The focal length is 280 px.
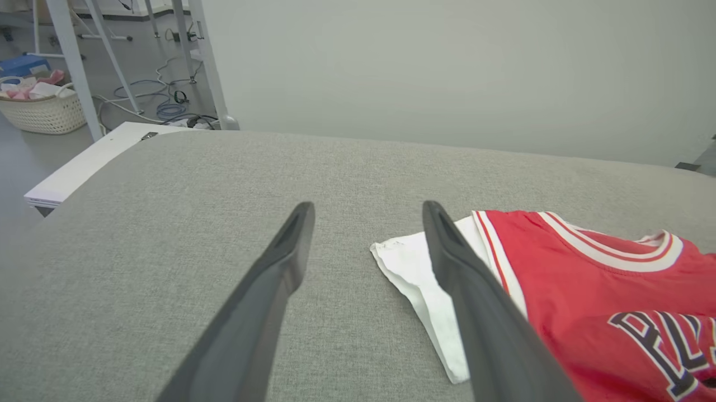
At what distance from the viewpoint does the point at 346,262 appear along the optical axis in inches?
9.84

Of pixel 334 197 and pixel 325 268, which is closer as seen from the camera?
pixel 325 268

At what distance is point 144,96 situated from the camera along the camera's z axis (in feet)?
4.08

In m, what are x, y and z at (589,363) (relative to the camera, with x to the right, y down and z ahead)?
(0.161, 0.120, 0.181)

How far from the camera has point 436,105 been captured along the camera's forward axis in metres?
0.60

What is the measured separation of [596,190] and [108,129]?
4.800 feet

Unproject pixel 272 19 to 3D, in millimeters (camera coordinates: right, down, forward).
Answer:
(-166, -336, 524)

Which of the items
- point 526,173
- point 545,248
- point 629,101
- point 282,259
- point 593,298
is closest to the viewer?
point 282,259

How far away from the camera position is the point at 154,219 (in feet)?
0.90

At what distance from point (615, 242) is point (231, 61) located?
2.322ft

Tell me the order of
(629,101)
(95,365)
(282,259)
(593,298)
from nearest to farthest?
(282,259) → (95,365) → (593,298) → (629,101)

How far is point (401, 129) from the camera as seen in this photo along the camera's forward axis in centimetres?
65.4

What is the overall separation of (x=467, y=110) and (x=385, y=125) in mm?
185

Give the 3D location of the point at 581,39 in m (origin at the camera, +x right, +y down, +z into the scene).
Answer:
(0.414, -0.284, 0.487)

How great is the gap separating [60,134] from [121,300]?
1214 millimetres

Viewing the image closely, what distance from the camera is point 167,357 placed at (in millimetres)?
185

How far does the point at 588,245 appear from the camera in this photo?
0.27 metres

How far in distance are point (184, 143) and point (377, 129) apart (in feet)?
1.34

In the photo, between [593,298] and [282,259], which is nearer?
[282,259]

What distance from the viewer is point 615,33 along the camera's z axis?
0.47 meters

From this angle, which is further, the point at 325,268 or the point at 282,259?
the point at 325,268

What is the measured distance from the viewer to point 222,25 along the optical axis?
21.29 inches

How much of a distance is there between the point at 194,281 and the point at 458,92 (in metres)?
0.58
